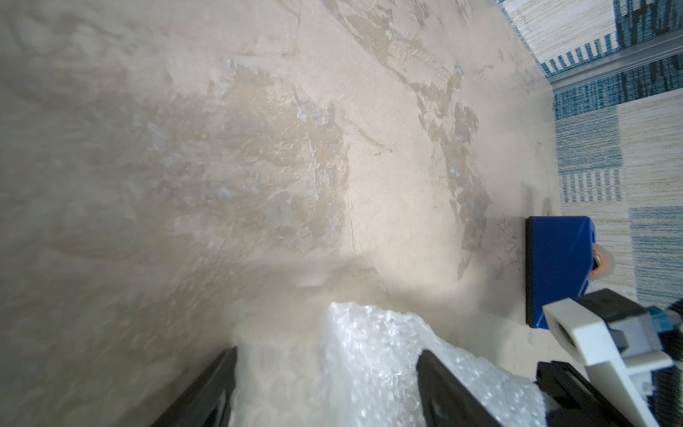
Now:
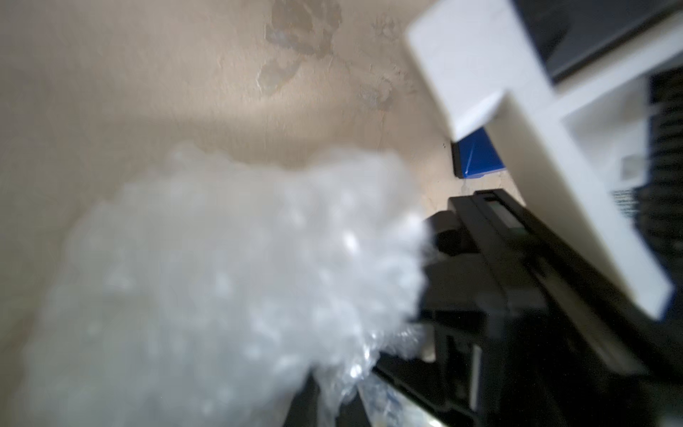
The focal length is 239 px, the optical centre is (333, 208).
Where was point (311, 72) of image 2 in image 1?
[473, 262]
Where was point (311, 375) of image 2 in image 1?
out of view
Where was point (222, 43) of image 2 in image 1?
[450, 255]
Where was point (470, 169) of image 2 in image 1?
[538, 320]
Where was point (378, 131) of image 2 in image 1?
[493, 292]
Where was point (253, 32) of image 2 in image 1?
[459, 246]
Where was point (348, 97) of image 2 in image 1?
[484, 273]
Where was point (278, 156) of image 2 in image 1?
[458, 313]
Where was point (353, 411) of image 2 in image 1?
out of view
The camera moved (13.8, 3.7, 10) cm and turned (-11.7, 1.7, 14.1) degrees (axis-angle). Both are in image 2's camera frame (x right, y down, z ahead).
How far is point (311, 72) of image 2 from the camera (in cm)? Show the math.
Same point in image 1: (473, 262)
Lens distortion: small, but non-square pixels can throw off triangulation
Estimated depth ~ 12.8 cm
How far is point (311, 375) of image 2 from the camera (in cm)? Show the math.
Same point in image 1: out of view, so can't triangulate
Estimated depth ~ 7.5 cm
